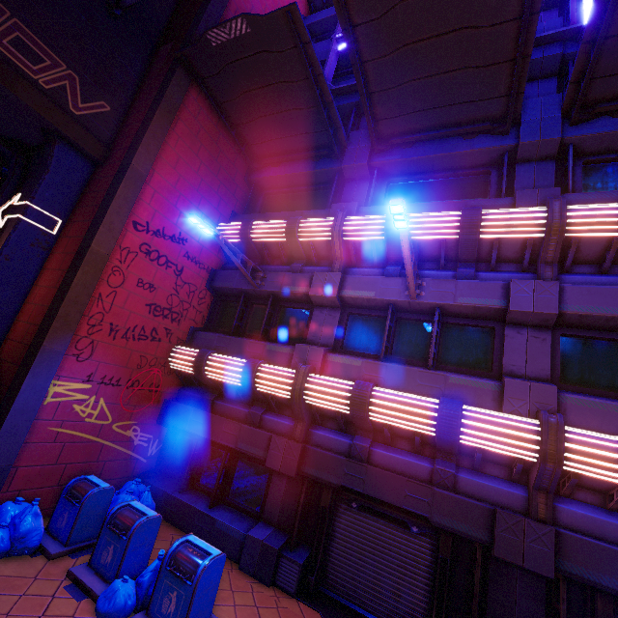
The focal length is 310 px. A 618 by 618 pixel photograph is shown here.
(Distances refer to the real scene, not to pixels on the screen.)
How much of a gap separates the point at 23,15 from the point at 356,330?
38.1 feet

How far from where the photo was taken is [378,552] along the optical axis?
6.82 meters

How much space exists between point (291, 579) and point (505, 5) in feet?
42.9

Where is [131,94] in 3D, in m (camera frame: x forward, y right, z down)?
(10.16, -5.82, -7.06)

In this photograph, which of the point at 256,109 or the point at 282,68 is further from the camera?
the point at 256,109

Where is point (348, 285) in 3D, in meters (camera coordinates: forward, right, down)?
(8.84, 1.12, -0.68)

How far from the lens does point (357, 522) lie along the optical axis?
718 cm

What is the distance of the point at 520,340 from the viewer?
7000mm

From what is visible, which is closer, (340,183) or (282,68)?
(282,68)

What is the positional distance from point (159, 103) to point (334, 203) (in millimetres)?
5857

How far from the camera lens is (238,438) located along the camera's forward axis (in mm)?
8516

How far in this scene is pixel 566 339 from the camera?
272 inches

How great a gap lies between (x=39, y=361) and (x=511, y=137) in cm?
1292

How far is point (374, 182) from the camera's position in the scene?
9945mm

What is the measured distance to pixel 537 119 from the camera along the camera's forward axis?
8.14 metres

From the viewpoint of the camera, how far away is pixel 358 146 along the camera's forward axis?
10391 mm

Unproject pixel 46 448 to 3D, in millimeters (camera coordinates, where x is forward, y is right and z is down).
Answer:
(7195, -6105, 3249)

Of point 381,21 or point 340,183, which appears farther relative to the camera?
point 340,183

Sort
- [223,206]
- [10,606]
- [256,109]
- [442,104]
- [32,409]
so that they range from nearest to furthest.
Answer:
1. [10,606]
2. [32,409]
3. [442,104]
4. [256,109]
5. [223,206]

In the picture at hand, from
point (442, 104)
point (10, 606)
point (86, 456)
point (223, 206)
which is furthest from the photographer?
point (223, 206)

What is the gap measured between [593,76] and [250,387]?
36.6ft

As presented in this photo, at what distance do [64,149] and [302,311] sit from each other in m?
8.23

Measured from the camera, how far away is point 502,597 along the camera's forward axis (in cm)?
569
